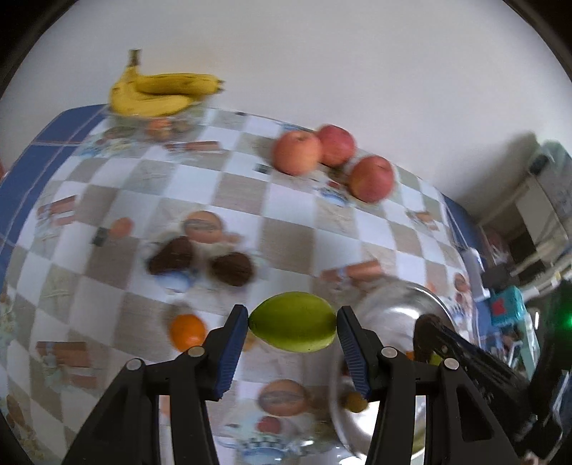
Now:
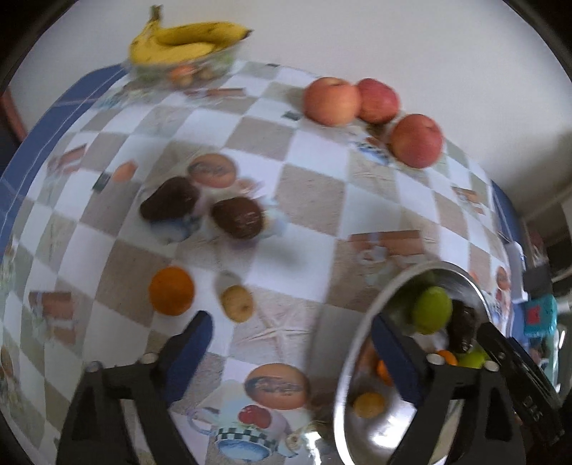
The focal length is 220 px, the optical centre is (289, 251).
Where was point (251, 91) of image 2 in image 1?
[225, 144]
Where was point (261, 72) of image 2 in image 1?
[232, 123]
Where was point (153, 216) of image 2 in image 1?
[157, 270]
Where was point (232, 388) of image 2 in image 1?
[248, 405]
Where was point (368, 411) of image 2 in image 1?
[356, 407]
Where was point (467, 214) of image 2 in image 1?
[421, 235]
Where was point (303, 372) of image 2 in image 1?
[301, 384]
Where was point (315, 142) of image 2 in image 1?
[285, 193]
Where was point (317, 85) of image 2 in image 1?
[285, 140]
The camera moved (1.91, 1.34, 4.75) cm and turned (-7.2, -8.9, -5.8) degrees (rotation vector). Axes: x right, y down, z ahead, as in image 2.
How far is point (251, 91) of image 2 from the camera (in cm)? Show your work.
Same point in image 1: (225, 144)
Lens distortion: too large to triangulate
Depth by eye: about 25.5 cm
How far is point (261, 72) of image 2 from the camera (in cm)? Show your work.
Same point in image 1: (232, 123)
Lens distortion: too large to triangulate
Depth by eye: about 27.8 cm
